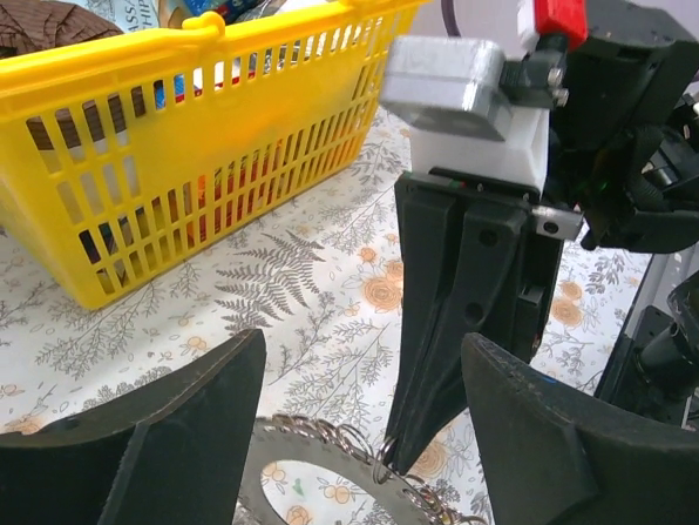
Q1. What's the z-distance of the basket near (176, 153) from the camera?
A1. 346mm.

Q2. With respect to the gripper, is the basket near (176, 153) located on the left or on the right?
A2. Left.

